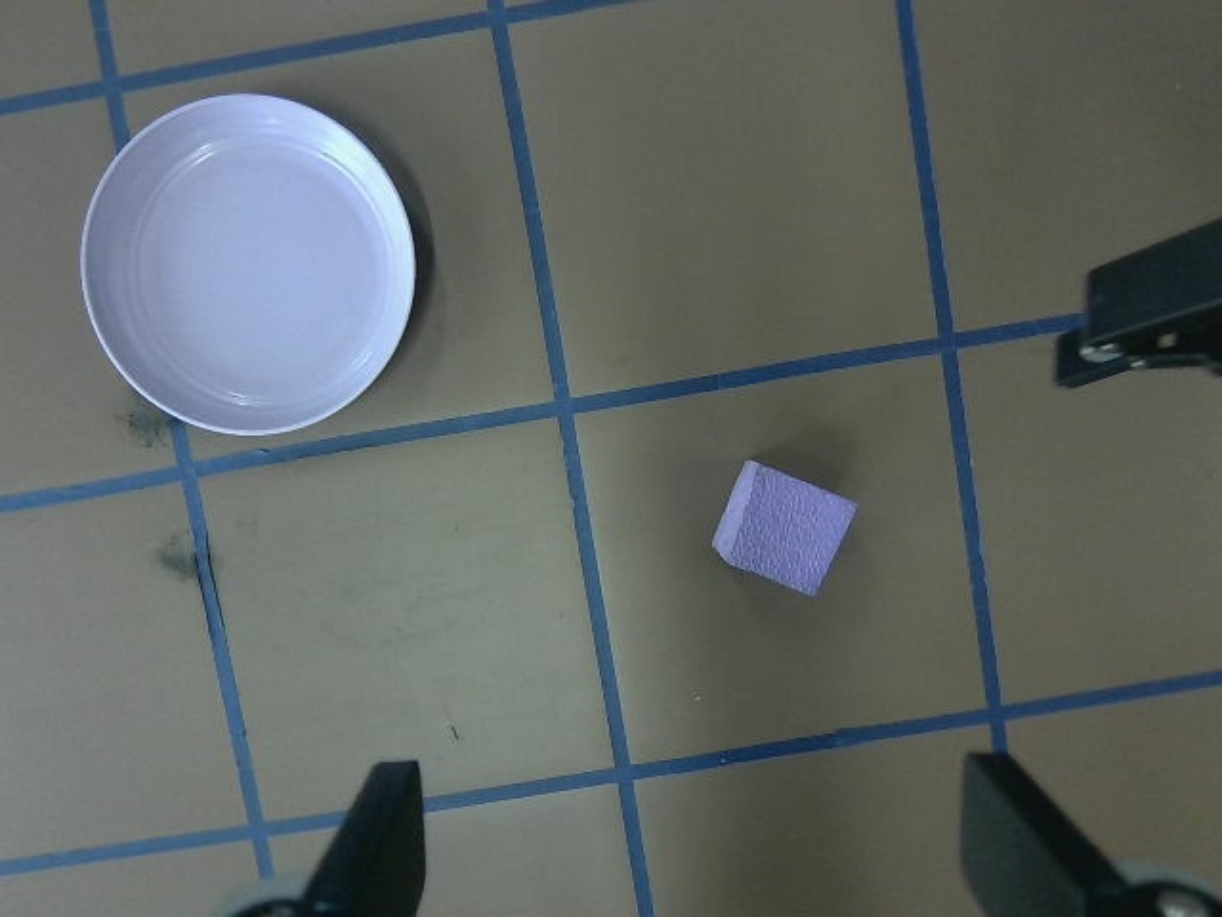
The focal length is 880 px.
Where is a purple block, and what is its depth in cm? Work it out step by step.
Location: (785, 530)
Endpoints: (727, 506), (836, 551)
Size in the image = sqrt((836 - 727)^2 + (551 - 506)^2) = 118 px
True size ≈ 6.8 cm
Distance from the camera = focal length * true size / size in the image = 880 * 6.8 / 118 = 50.7 cm
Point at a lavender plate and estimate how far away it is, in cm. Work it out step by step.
Location: (249, 260)
Endpoints: (248, 94), (248, 436)
Size in the image = 436 - 94 = 342 px
True size ≈ 20.0 cm
Distance from the camera = focal length * true size / size in the image = 880 * 20.0 / 342 = 51.5 cm
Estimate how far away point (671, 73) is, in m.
0.535
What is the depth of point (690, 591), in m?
0.557
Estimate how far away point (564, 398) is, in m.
0.549
